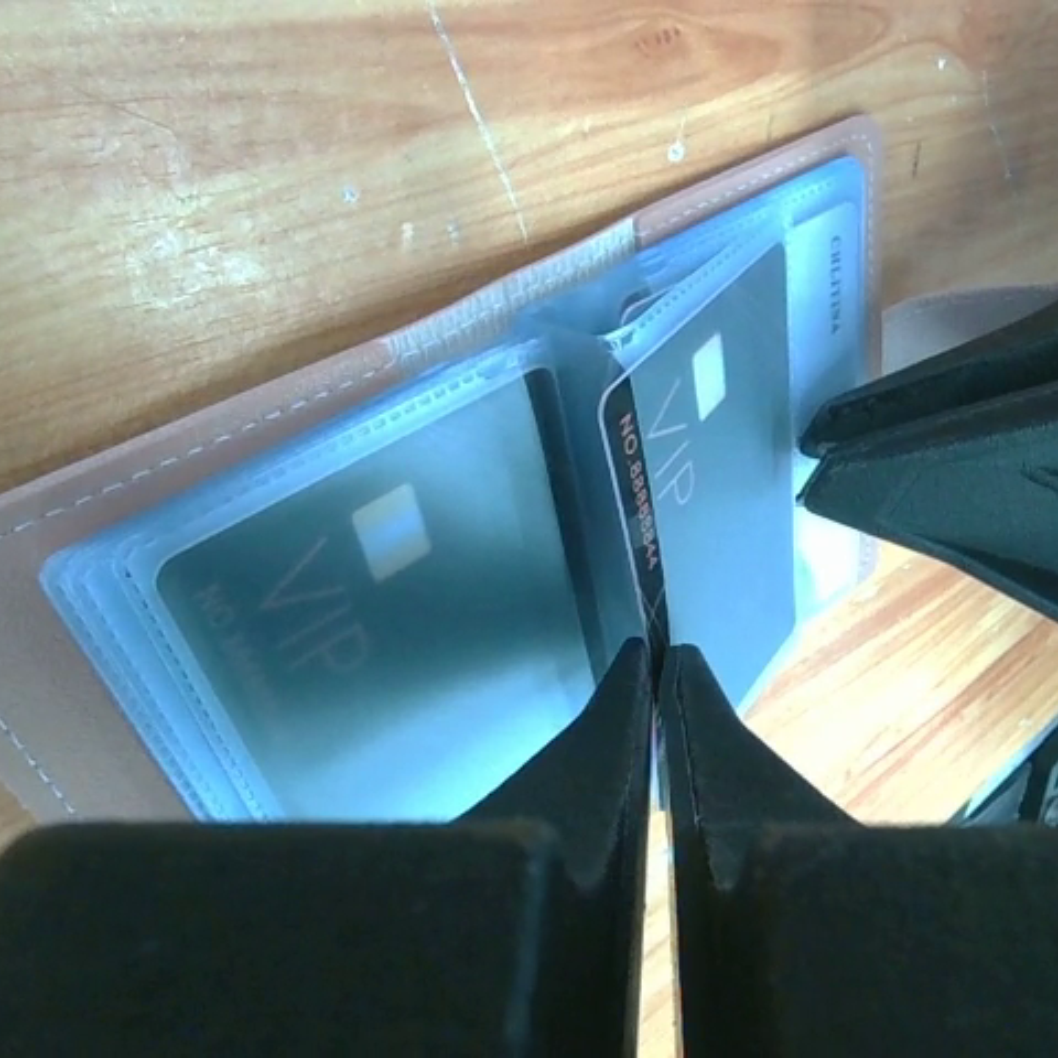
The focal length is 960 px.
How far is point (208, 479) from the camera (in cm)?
11.0
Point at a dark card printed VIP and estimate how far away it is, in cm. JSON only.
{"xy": [375, 607], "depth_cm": 12.2}
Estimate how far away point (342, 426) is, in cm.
11.6
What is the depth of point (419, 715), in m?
0.13
